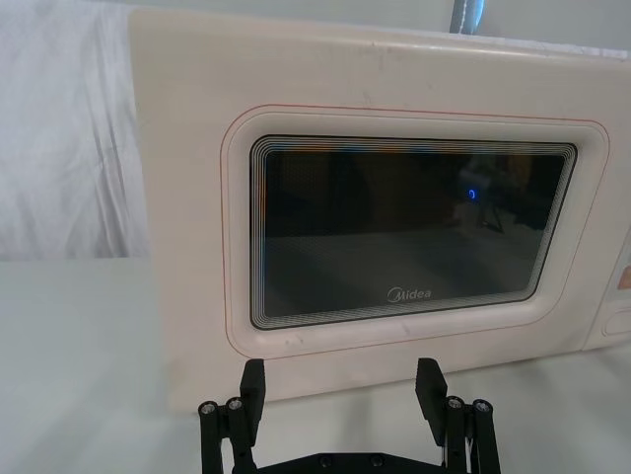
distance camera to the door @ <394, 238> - 0.260 m
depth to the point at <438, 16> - 0.766 m
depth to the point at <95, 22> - 0.466 m
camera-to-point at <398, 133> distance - 0.224 m
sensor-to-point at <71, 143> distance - 0.507 m
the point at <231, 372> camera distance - 0.258 m
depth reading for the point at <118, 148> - 0.521 m
